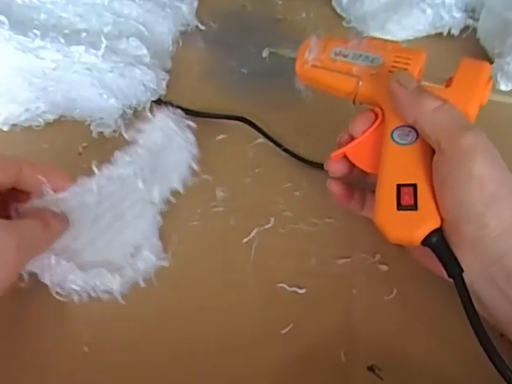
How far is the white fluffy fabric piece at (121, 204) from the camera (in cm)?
31.2
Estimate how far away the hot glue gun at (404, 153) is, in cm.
30.5
